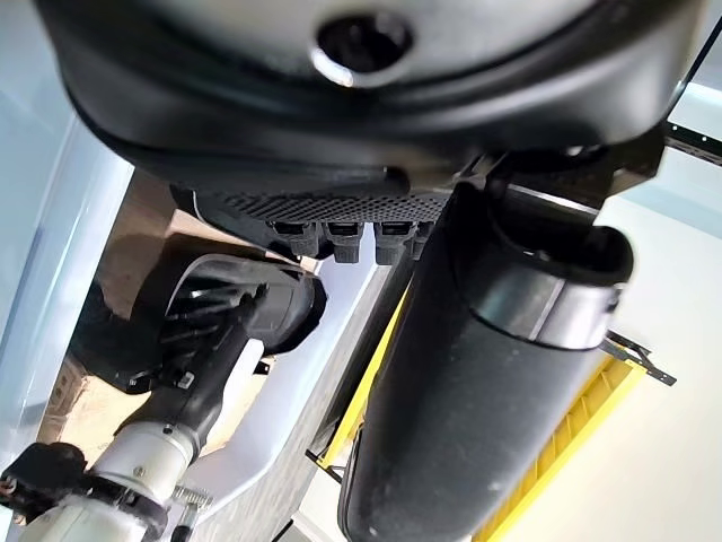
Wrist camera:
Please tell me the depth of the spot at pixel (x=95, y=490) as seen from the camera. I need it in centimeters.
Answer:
19.8 cm
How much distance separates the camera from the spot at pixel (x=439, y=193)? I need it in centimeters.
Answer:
9.1 cm
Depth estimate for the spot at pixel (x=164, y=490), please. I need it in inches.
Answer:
8.8 in
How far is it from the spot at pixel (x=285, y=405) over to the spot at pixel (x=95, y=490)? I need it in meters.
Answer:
0.361 m
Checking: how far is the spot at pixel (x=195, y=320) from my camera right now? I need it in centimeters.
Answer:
30.7 cm
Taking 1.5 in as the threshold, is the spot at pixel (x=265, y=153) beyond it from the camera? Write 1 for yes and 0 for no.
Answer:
1
